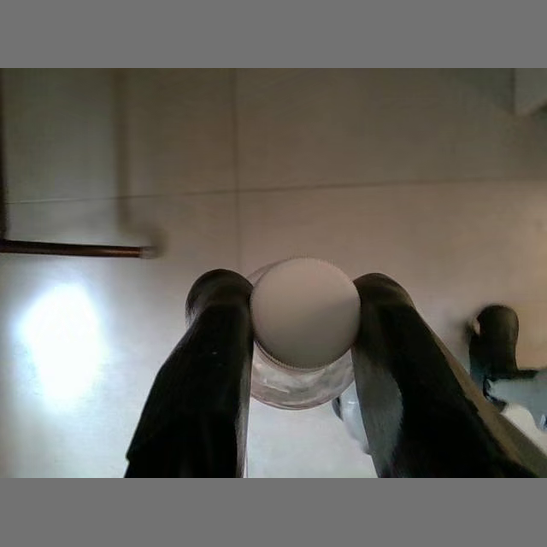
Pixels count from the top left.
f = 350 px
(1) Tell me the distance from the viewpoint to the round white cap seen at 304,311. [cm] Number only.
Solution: 8.4
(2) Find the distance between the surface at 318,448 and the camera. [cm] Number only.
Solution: 62.6
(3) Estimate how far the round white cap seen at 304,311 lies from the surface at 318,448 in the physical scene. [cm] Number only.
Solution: 62.8
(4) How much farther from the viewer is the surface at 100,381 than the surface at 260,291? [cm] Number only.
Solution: 58.9
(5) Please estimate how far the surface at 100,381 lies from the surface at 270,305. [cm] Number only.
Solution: 71.6
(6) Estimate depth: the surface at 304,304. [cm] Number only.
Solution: 8.5
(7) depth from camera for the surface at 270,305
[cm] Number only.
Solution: 8.5
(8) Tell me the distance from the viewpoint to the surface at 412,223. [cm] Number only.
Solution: 59.8
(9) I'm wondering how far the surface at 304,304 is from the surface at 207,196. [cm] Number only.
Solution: 58.2
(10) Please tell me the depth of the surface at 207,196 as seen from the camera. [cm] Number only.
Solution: 63.2
